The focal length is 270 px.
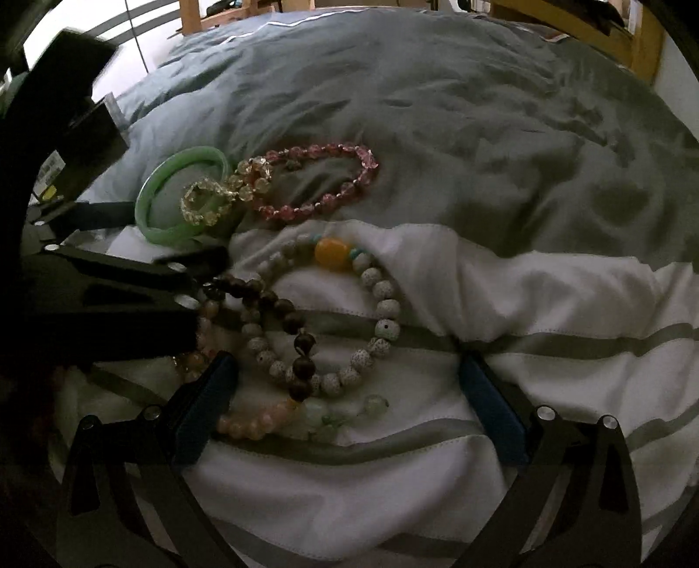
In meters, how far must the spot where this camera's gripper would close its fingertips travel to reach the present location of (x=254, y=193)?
0.098

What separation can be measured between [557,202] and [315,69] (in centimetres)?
23.4

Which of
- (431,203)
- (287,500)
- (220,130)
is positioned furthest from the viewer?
(220,130)

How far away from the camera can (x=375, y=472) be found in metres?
0.069

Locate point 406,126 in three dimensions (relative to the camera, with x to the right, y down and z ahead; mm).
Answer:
(32, -89, 133)

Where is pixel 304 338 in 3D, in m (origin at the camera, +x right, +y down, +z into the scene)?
(-0.016, 0.019, 0.090)

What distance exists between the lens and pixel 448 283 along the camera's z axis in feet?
0.286

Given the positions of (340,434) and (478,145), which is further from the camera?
(478,145)

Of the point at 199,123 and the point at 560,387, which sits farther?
the point at 199,123

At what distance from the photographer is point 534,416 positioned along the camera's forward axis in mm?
58

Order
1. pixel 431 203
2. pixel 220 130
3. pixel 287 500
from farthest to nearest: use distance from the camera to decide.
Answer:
pixel 220 130 > pixel 431 203 > pixel 287 500

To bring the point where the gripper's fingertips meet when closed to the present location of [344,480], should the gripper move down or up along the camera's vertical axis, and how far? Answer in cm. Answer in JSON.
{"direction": "down", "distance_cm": 2.8}

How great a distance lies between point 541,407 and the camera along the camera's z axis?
61 mm

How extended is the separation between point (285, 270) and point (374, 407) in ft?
0.209

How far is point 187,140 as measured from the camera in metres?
0.152

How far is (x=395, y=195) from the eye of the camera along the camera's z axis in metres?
0.117

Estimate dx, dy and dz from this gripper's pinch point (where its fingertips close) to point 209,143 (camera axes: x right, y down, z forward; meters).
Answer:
(-0.098, -0.132, 0.021)

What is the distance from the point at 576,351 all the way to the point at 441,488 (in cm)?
6.9

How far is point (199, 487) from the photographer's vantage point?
0.064 m

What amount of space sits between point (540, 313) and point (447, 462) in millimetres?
61

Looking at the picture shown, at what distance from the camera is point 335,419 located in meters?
0.080

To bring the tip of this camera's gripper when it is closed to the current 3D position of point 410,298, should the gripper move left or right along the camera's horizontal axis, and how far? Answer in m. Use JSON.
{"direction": "right", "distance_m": 0.019}

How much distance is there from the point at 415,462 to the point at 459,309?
0.167 ft

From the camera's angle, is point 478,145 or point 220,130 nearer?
point 478,145

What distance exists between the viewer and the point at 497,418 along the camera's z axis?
67 millimetres

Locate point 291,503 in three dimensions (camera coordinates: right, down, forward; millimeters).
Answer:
(-20, 74, 66)

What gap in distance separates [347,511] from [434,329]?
0.068m
